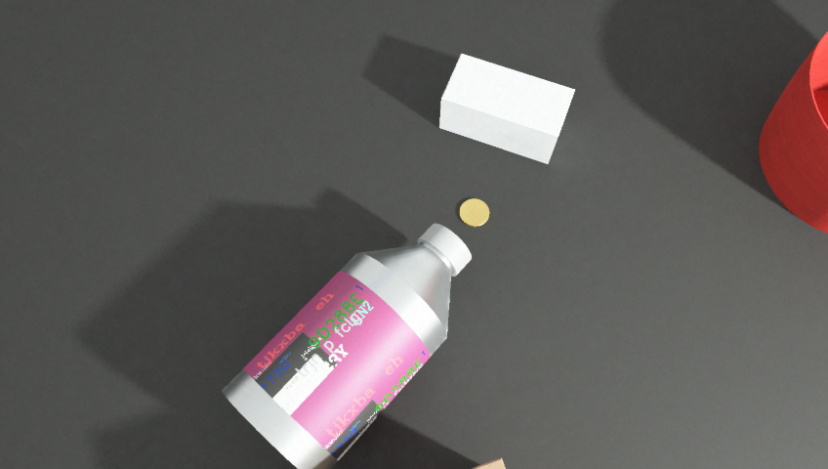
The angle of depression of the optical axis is 67°.
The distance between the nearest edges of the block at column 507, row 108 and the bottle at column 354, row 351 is 8.4 cm.
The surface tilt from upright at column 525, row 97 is 90°.
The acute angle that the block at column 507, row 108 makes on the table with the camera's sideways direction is 21°.
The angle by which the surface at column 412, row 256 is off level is 40°.
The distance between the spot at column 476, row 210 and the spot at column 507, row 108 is 6.6 cm.
